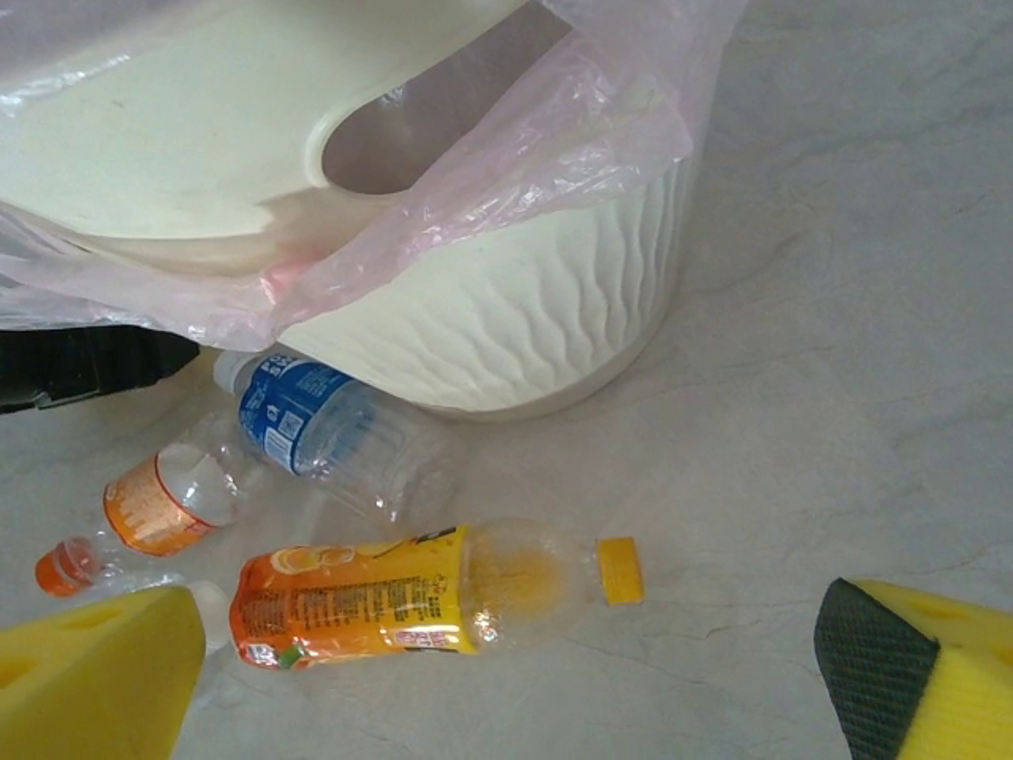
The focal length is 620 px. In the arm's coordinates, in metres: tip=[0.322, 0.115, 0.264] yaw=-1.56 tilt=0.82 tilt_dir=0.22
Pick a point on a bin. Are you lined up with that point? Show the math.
Bin: at (523, 303)
Spot straight below the gripper: (609, 605)
Error right in the image ≈ -0.011 m
Error up in the image ≈ 0.092 m
Image right, in the arm's axes = (cos(yaw), sin(yaw)) = (cos(-1.56), sin(-1.56)) = (0.011, -1.000)
Image up, in the arm's axes = (-sin(yaw), cos(yaw)) = (1.000, 0.011)
Move = error right × image right + error up × image up = -0.011 × (0.011, -1.000) + 0.092 × (1.000, 0.011) = (0.092, 0.012) m
Target = tip + move = (0.322, 0.115) + (0.092, 0.012) = (0.414, 0.127) m
Distance to move = √(0.092² + 0.012²) = 0.093 m
Lined up (within 0.02 m)? 0.093 ≥ 0.02, so no
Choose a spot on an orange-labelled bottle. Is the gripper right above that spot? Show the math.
Orange-labelled bottle: at (356, 599)
Spot straight below the gripper: (609, 605)
Error right in the image ≈ -0.117 m
Error up in the image ≈ 0.005 m
Image right, in the arm's axes = (cos(yaw), sin(yaw)) = (cos(-1.56), sin(-1.56)) = (0.011, -1.000)
Image up, in the arm's axes = (-sin(yaw), cos(yaw)) = (1.000, 0.011)
Move = error right × image right + error up × image up = -0.117 × (0.011, -1.000) + 0.005 × (1.000, 0.011) = (0.004, 0.117) m
Target = tip + move = (0.322, 0.115) + (0.004, 0.117) = (0.326, 0.232) m
Distance to move = √(0.004² + 0.117²) = 0.117 m
Lined up (within 0.02 m)? 0.117 ≥ 0.02, so no
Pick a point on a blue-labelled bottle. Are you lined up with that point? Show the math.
Blue-labelled bottle: at (303, 415)
Spot straight below the gripper: (609, 605)
Error right in the image ≈ -0.153 m
Error up in the image ≈ 0.098 m
Image right, in the arm's axes = (cos(yaw), sin(yaw)) = (cos(-1.56), sin(-1.56)) = (0.011, -1.000)
Image up, in the arm's axes = (-sin(yaw), cos(yaw)) = (1.000, 0.011)
Move = error right × image right + error up × image up = -0.153 × (0.011, -1.000) + 0.098 × (1.000, 0.011) = (0.096, 0.154) m
Target = tip + move = (0.322, 0.115) + (0.096, 0.154) = (0.418, 0.269) m
Distance to move = √(0.096² + 0.154²) = 0.181 m
Lined up (within 0.02 m)? 0.181 ≥ 0.02, so no
